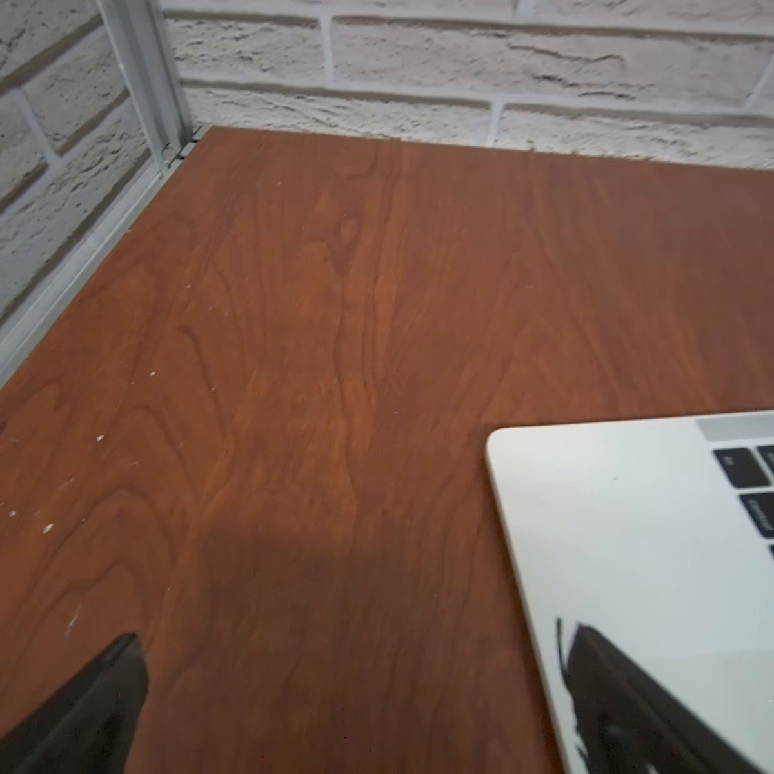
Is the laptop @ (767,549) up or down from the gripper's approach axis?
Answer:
Move down.
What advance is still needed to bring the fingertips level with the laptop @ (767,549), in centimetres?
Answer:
5.5 cm.
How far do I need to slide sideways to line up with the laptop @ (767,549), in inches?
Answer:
Probably 5.9 in right.
